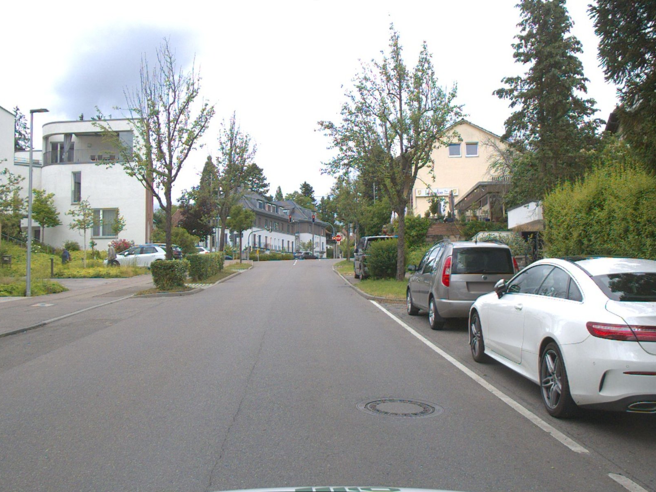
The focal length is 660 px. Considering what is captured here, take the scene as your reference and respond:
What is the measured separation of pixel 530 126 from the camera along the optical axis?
22.2 meters

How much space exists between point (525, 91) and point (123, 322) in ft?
48.4

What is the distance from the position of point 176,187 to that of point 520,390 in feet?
55.3

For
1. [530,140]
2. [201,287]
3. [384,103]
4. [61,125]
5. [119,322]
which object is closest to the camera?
[119,322]

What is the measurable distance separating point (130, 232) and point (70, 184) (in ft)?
21.3

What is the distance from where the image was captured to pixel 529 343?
705 cm

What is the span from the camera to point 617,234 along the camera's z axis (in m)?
12.7

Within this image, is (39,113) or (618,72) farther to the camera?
(39,113)

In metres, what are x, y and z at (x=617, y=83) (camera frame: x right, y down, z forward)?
(4.42, -2.37, 10.21)

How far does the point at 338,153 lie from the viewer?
2238 centimetres

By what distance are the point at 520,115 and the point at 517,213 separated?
27.4 ft

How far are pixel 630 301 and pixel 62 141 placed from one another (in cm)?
5839

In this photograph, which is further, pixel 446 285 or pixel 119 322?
pixel 119 322

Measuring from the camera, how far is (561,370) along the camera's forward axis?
6239 mm

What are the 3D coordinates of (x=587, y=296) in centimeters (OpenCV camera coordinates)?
(241, 45, 621)

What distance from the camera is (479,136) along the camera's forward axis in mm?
56099

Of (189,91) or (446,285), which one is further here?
(189,91)

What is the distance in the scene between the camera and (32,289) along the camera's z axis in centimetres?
2182

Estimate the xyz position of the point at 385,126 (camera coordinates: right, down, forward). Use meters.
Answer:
(2.08, -4.15, 24.16)

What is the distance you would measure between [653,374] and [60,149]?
59009 millimetres

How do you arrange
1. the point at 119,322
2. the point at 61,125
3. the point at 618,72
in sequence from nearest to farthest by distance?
the point at 618,72
the point at 119,322
the point at 61,125

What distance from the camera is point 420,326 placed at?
13002 mm

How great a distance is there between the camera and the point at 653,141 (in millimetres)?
11784
